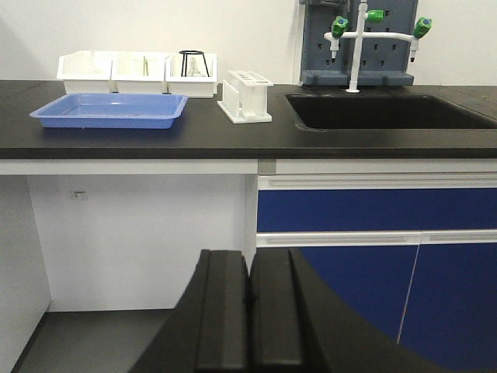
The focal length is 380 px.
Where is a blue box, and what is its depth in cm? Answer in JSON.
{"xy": [123, 109], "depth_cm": 105.4}
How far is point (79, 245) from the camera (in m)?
1.26
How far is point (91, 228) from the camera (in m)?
1.24
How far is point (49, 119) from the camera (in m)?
0.85
